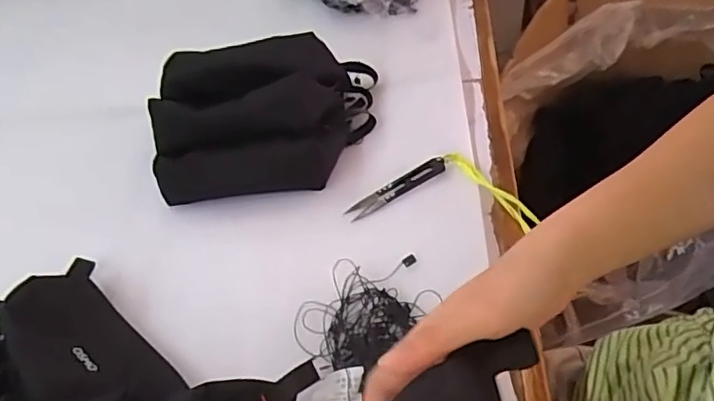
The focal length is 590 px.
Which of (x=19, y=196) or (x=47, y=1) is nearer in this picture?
(x=19, y=196)

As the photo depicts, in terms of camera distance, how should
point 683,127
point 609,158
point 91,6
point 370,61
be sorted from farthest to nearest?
1. point 609,158
2. point 91,6
3. point 370,61
4. point 683,127

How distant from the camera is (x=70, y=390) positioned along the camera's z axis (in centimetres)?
40.5

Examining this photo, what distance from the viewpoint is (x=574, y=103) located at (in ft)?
3.651

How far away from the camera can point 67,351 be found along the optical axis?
0.441 m

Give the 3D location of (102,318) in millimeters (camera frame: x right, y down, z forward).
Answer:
(-205, 96, 494)

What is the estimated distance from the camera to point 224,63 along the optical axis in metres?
0.583

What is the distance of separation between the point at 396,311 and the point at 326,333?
2.23 inches

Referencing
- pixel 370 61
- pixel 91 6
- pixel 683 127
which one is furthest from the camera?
pixel 91 6

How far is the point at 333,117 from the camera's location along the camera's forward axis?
0.586m

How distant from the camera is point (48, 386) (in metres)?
0.402

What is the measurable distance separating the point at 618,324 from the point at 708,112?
0.778 ft

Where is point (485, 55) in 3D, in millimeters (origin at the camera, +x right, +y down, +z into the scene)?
(144, -163, 654)

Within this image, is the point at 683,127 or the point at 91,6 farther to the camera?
the point at 91,6

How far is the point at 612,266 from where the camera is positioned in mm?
349

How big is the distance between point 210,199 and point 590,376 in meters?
0.366

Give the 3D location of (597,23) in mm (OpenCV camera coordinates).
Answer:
(383, -282, 917)

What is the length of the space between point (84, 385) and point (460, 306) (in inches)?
10.71

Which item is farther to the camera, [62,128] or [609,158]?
[609,158]

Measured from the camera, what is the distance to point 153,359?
0.474 meters

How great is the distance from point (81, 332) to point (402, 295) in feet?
0.801

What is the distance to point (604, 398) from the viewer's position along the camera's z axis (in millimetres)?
437

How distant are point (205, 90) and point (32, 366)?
28.2cm
